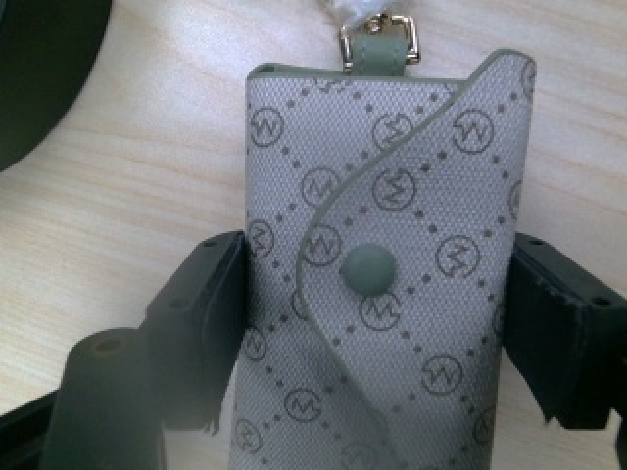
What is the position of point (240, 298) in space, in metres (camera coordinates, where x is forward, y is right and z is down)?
(0.085, -0.014, 0.013)

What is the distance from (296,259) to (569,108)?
0.276 ft

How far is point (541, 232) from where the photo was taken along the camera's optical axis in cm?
11.4

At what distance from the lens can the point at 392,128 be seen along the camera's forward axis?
2.92 inches

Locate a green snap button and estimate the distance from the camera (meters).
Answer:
[369,269], 0.072 meters

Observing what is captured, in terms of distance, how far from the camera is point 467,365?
0.075 m

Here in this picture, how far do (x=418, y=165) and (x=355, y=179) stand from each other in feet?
0.035

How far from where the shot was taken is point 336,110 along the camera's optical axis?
0.249ft

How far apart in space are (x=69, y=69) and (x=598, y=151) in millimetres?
143

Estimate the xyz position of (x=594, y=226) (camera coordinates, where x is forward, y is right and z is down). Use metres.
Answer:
(0.112, 0.076, -0.002)

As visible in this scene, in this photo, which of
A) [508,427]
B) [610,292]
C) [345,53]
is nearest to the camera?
[610,292]

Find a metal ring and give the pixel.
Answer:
(412,36)

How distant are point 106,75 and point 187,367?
0.316 ft

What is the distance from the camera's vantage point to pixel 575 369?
64 millimetres

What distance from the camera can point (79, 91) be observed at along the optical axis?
12.5 centimetres

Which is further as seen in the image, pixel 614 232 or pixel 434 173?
pixel 614 232

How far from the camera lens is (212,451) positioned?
0.134 meters

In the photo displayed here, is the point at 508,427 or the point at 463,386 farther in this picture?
the point at 508,427

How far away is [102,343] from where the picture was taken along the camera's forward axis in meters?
0.066
